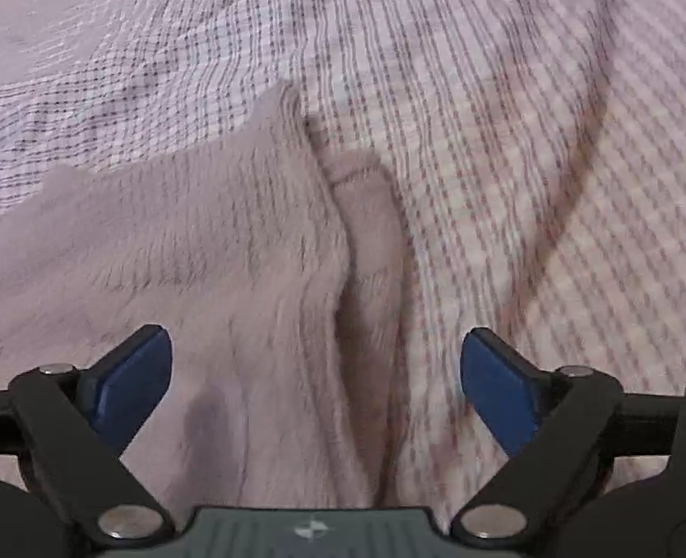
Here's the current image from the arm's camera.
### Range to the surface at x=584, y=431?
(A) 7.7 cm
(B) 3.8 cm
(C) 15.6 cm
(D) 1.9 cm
(A)

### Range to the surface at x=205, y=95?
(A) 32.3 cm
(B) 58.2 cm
(A)

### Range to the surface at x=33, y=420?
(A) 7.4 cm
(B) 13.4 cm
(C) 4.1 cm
(A)

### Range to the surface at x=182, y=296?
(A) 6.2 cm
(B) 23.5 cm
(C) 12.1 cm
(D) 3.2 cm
(B)

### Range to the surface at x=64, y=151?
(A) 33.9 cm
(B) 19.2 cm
(A)

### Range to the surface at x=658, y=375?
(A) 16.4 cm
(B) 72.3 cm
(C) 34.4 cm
(A)

